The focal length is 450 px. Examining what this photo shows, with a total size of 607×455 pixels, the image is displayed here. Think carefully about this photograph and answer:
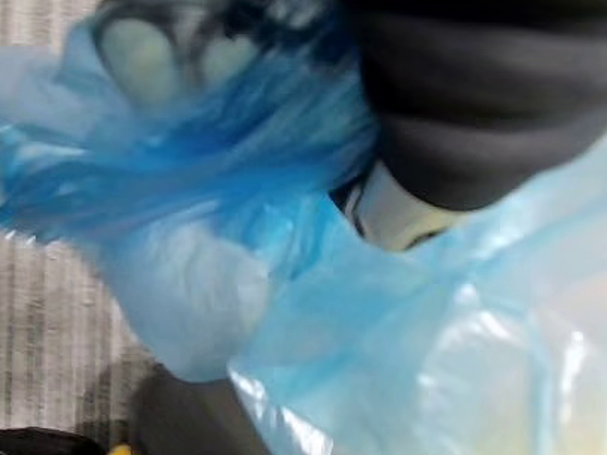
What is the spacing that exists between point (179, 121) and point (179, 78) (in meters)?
0.010

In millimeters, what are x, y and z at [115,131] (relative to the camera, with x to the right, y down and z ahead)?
(-44, -23, 103)

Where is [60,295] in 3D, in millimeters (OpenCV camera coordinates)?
(-286, 78, 528)

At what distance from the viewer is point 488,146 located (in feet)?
0.191

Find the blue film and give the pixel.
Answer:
(197, 173)

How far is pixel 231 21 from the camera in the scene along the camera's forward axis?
3.18 inches

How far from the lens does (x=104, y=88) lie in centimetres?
9.8

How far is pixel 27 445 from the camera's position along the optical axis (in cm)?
50.5

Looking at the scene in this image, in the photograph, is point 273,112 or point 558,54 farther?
point 273,112

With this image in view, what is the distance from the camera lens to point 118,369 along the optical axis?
0.562m

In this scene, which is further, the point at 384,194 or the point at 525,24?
the point at 384,194

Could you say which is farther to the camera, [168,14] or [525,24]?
[168,14]

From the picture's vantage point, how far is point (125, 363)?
0.566 metres

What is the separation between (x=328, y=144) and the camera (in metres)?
0.086

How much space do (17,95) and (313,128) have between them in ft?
0.281

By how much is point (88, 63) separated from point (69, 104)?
1.5 centimetres

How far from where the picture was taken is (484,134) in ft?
0.188

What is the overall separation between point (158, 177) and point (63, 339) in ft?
1.674
